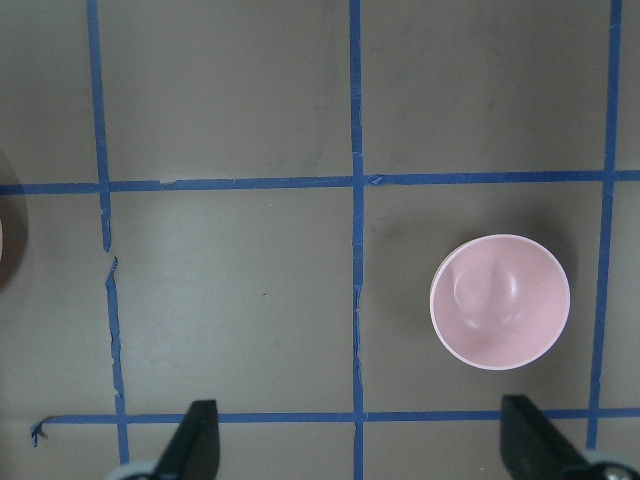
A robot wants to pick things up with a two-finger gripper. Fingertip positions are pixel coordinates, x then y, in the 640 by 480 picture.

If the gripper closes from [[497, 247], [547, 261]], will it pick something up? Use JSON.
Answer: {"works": false, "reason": "too_narrow"}

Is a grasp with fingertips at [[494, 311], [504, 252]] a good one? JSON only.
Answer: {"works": false, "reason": "too_narrow"}

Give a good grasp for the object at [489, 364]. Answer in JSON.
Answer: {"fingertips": [[495, 305], [573, 317]]}

